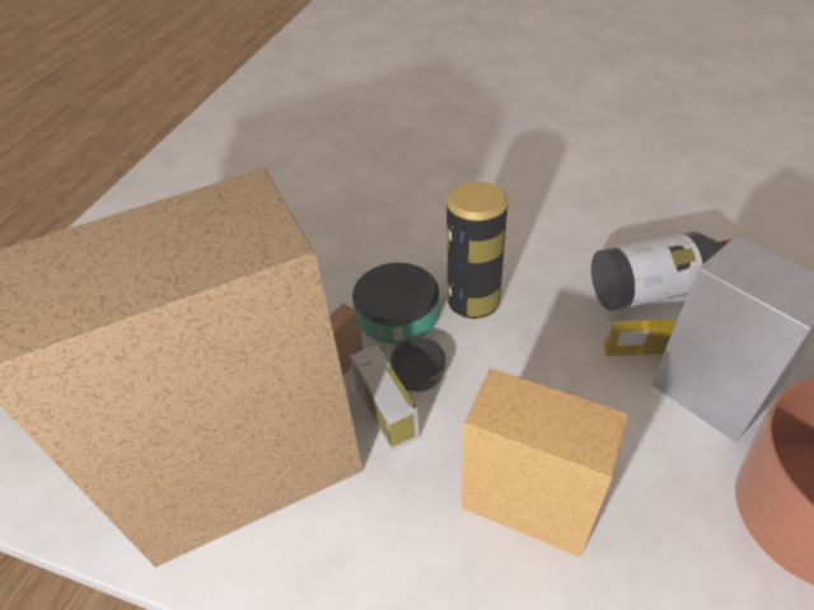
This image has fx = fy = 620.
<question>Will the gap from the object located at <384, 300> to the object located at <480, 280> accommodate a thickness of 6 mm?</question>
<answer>yes</answer>
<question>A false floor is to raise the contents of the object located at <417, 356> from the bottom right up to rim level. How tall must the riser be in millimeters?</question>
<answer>17</answer>
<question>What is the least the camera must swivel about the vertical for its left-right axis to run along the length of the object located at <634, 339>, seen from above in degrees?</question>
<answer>0</answer>
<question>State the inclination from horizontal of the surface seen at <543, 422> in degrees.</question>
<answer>0</answer>
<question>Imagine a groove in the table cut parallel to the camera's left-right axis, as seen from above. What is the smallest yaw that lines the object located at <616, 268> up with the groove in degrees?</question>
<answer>13</answer>
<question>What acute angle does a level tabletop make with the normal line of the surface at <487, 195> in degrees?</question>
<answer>90</answer>
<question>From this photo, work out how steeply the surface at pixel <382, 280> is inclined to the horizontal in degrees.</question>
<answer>0</answer>
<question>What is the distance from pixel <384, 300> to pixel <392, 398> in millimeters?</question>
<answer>124</answer>
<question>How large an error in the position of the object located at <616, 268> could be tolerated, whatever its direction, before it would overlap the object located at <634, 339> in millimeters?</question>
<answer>28</answer>
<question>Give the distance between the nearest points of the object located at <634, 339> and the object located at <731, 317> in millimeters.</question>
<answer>4</answer>
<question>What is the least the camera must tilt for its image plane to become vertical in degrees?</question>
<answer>47</answer>
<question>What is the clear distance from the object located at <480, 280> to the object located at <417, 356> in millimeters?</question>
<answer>51</answer>
